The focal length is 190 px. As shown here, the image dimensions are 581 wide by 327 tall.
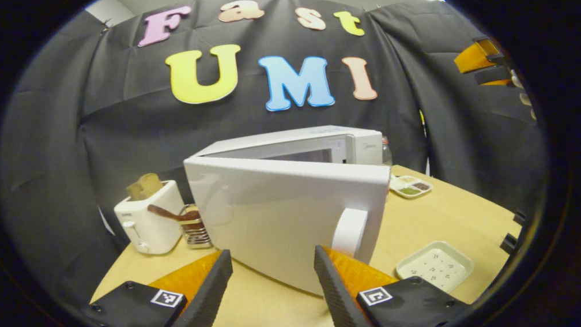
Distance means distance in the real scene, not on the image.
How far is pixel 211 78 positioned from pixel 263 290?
88.6cm

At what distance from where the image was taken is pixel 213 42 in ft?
2.175

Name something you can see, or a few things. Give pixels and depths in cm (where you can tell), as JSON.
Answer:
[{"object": "microwave oven", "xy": [288, 211], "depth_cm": 19.7}, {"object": "shiny wire metal rack", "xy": [195, 229]}, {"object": "table", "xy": [438, 217]}, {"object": "toaster", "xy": [147, 224], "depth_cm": 32.7}]

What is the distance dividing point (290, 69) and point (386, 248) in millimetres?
900

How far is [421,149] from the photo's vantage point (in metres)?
1.021

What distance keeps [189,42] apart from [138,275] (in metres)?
1.081

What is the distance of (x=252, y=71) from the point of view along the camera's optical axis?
74.3 centimetres

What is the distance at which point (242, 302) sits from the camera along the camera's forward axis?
23.5cm

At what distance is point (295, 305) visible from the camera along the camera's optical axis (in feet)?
0.750

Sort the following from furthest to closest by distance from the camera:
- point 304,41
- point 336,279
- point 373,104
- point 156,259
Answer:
1. point 373,104
2. point 304,41
3. point 156,259
4. point 336,279

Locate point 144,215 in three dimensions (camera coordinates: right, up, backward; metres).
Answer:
(-0.345, -0.142, -0.323)

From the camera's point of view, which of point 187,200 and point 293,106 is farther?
point 293,106

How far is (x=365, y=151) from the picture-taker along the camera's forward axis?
40.2cm

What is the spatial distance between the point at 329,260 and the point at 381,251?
335mm

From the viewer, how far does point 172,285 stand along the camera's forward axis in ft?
0.215

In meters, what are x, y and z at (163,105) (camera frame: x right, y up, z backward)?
(-0.526, 0.287, -0.605)

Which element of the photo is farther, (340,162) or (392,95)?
(392,95)

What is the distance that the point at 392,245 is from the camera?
0.353 metres
